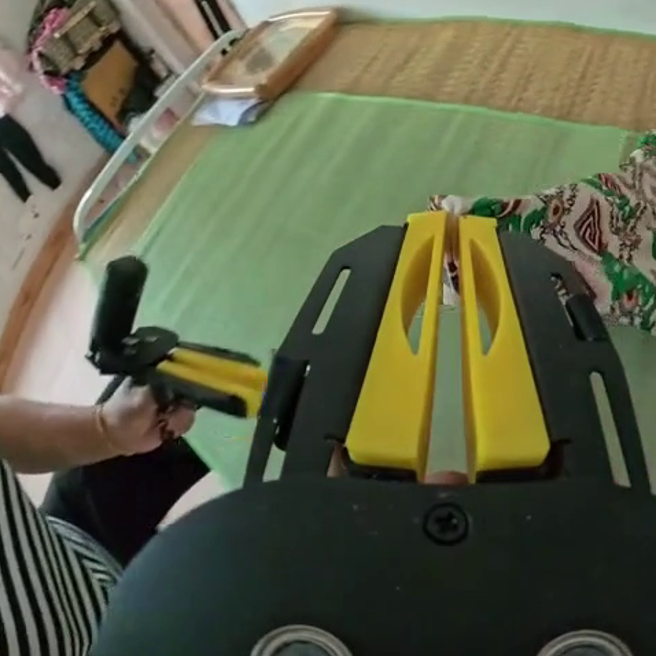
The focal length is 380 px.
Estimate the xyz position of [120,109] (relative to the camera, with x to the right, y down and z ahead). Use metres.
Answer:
(-1.514, -1.321, 2.228)

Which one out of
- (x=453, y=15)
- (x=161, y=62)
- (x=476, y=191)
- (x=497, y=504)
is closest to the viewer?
(x=497, y=504)

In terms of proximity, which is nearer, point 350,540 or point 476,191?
point 350,540

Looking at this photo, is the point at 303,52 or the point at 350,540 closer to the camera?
the point at 350,540

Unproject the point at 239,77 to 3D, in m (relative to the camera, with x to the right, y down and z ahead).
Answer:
(-0.287, -0.657, 0.928)

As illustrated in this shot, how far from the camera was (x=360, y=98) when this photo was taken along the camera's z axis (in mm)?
705

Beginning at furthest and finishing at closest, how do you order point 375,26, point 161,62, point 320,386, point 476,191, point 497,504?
1. point 161,62
2. point 375,26
3. point 476,191
4. point 320,386
5. point 497,504

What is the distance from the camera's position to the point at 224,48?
107.7cm

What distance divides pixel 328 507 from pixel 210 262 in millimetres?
769

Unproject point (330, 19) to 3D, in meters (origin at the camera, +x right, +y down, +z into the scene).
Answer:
(-0.048, -0.791, 0.814)

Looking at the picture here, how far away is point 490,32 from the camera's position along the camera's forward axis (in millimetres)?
574

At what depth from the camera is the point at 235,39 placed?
1.075 meters

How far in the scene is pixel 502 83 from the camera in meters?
0.523

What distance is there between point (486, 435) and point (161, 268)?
91.4 cm

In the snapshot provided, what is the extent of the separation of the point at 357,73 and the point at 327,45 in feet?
0.706

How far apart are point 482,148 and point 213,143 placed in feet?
2.412

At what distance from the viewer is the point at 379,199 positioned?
593mm

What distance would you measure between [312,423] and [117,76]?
2.938 m

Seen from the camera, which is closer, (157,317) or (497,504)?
(497,504)

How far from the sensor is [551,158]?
1.459ft

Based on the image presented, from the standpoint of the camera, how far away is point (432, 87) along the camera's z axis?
0.607 meters

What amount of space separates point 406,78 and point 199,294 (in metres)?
0.595

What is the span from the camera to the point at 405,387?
0.242 feet
